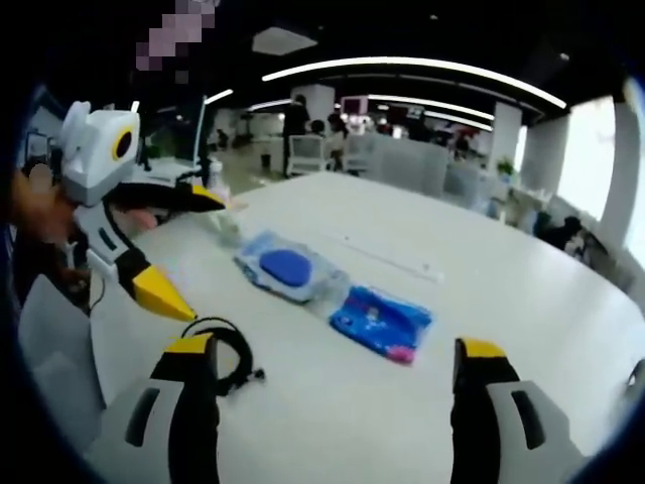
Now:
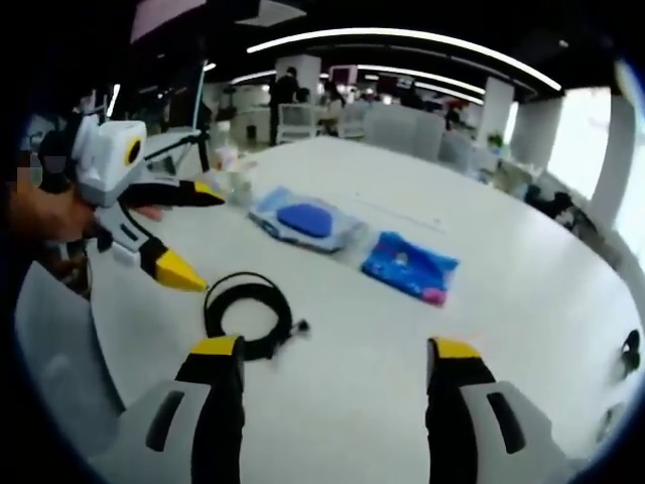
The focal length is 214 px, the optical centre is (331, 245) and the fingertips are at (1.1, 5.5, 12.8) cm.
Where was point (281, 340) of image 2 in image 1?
[238, 383]
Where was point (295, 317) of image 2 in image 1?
[255, 364]
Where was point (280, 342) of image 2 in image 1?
[237, 385]
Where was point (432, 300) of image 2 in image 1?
[399, 359]
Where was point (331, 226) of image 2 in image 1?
[309, 274]
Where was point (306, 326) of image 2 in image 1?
[263, 375]
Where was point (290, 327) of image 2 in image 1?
[249, 372]
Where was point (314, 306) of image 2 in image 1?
[276, 356]
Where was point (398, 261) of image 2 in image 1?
[369, 315]
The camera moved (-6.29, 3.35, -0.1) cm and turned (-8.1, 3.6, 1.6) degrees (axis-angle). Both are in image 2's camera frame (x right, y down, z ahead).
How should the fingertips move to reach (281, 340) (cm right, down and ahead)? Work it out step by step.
Match in image 1: (238, 383)
Lens distortion: too large to triangulate
Depth ≈ 20.1 cm
Right of the camera ≈ -5.2 cm
Down from the camera ≈ 9.8 cm
Offset = (right, down, depth) − fingertips = (-5.2, 9.8, 20.1) − (1.1, 5.5, 12.8) = (-6.3, 4.3, 7.3) cm
Between the fingers? no
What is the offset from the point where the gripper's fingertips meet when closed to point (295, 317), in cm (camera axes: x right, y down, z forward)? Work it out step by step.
Match in image 1: (255, 364)
Lens distortion: too large to triangulate
Depth ≈ 24.1 cm
Right of the camera ≈ -4.3 cm
Down from the camera ≈ 8.5 cm
Offset = (right, down, depth) − fingertips = (-4.3, 8.5, 24.1) − (1.1, 5.5, 12.8) = (-5.4, 3.0, 11.3) cm
Between the fingers? no
